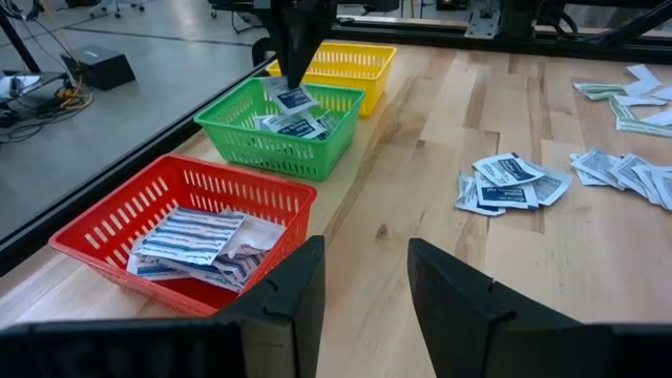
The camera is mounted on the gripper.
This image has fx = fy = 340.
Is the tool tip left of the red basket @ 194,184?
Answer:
no
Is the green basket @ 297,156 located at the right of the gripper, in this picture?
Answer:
no
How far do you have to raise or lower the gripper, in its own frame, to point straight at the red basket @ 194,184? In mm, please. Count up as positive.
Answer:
-40
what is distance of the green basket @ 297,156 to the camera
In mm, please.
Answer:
329
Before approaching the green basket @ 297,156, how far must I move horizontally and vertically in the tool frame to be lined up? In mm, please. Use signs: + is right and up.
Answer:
-51, -25
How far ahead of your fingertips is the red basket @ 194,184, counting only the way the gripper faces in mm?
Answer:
187
